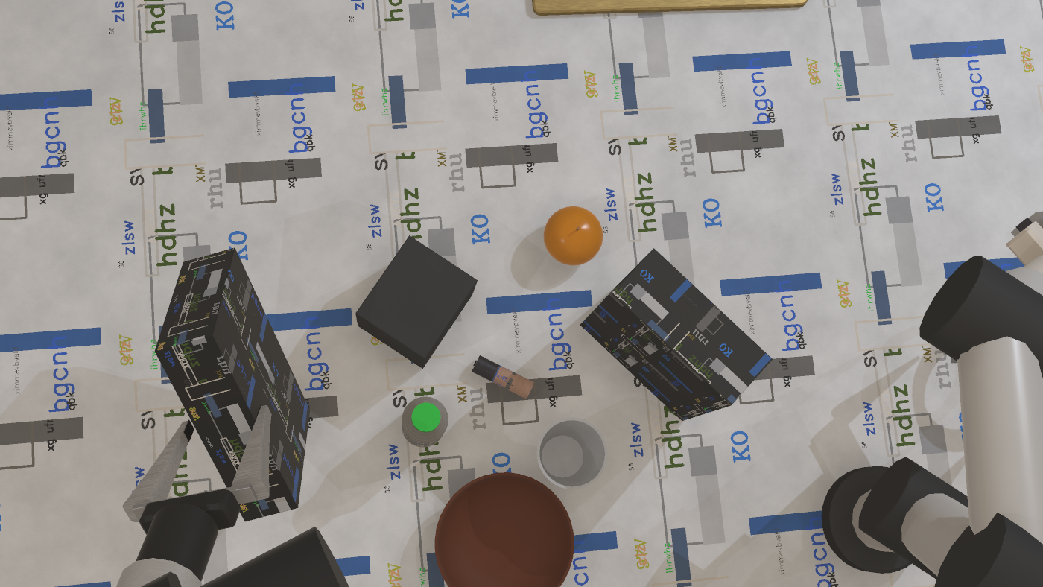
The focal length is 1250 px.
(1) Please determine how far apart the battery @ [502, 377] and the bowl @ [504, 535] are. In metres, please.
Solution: About 0.18 m
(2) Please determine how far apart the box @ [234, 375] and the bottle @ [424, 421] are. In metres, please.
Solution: About 0.22 m
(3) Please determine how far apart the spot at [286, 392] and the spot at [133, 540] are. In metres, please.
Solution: About 0.25 m
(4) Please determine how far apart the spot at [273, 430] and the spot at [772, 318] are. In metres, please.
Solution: About 0.61 m
